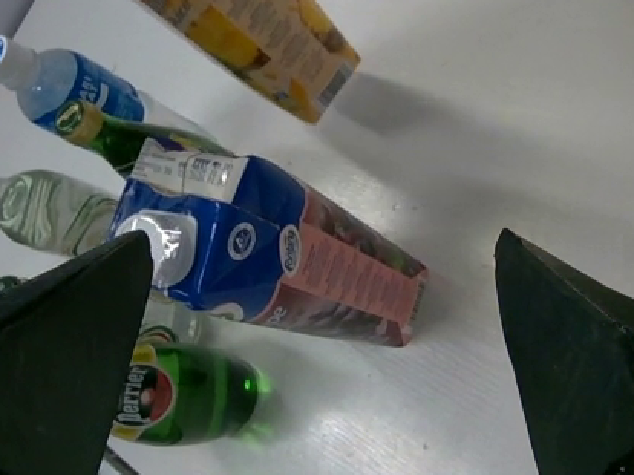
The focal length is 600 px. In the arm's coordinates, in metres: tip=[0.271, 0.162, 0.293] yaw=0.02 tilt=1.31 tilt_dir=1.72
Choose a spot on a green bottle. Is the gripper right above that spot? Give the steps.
Green bottle: at (187, 396)
Where the gripper would land: (536, 355)
Gap right in the picture ≈ -0.206 m
Gap up in the picture ≈ -0.025 m
Picture right, in the arm's axes = (cos(yaw), sin(yaw)) = (cos(0.02), sin(0.02)) = (1.000, 0.020)
Picture up, in the arm's axes = (-sin(yaw), cos(yaw)) = (-0.020, 1.000)
Move = gap right * picture right + gap up * picture up = -0.206 * (1.000, 0.020) + (-0.025) * (-0.020, 1.000) = (-0.205, -0.029) m
Target = tip + move = (0.271, 0.162) + (-0.205, -0.029) = (0.066, 0.133) m
Length of the move = sqrt((-0.205)^2 + (-0.029)^2) = 0.207 m
Lined up (within 0.02 m)? 0.207 >= 0.02, so no
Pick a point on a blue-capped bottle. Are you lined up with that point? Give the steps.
Blue-capped bottle: at (48, 78)
Where the gripper would land: (536, 355)
Gap right in the picture ≈ -0.275 m
Gap up in the picture ≈ 0.180 m
Picture right, in the arm's axes = (cos(yaw), sin(yaw)) = (cos(0.02), sin(0.02)) = (1.000, 0.020)
Picture up, in the arm's axes = (-sin(yaw), cos(yaw)) = (-0.020, 1.000)
Move = gap right * picture right + gap up * picture up = -0.275 * (1.000, 0.020) + 0.180 * (-0.020, 1.000) = (-0.279, 0.174) m
Target = tip + move = (0.271, 0.162) + (-0.279, 0.174) = (-0.008, 0.336) m
Length of the move = sqrt((-0.279)^2 + 0.174^2) = 0.329 m
Lined up (within 0.02 m)? 0.329 >= 0.02, so no
